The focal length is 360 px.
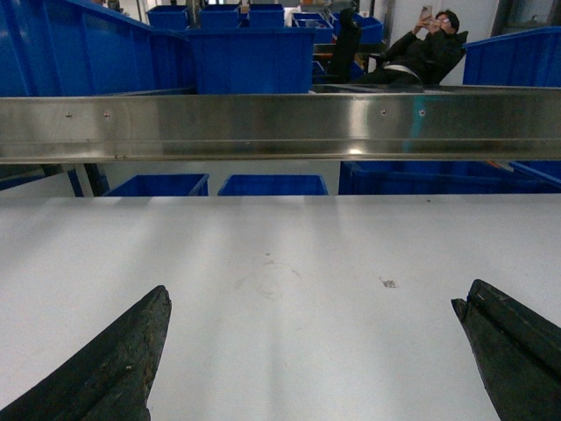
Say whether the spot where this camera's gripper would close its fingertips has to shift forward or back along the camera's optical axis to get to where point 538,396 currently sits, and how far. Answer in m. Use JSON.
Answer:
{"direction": "back", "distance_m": 0.024}

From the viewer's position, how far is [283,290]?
41.1cm

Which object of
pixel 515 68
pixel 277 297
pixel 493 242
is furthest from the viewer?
pixel 515 68

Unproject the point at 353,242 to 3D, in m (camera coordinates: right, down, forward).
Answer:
(0.091, 0.033, 0.498)

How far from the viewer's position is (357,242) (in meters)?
0.498

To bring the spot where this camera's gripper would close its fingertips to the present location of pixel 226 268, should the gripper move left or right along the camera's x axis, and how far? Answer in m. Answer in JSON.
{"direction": "left", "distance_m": 0.087}

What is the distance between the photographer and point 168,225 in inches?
21.28

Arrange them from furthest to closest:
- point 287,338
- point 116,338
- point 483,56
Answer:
point 483,56
point 287,338
point 116,338

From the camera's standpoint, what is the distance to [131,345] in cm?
7.7

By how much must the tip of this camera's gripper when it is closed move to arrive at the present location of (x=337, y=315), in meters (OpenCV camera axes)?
(0.044, 0.080, 0.277)

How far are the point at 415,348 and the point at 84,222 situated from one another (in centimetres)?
50.2

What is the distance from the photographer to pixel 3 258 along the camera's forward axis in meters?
0.471

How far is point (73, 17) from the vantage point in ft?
1.849

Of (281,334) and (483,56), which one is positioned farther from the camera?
(483,56)

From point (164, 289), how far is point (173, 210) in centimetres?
50.7

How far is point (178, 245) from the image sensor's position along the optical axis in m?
0.494

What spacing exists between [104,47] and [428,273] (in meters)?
0.694

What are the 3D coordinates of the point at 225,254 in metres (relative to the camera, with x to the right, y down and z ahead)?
(-0.084, 0.048, 0.473)

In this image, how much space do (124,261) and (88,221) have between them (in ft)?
0.472

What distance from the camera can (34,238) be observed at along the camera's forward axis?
20.22 inches

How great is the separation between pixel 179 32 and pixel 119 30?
219 millimetres

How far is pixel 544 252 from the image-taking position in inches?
18.90

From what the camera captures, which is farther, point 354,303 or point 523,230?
point 523,230

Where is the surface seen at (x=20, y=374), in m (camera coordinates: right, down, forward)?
(-0.240, 0.140, 0.317)

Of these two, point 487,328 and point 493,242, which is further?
point 493,242

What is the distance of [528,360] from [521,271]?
43.7cm

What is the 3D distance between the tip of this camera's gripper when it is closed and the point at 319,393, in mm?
237
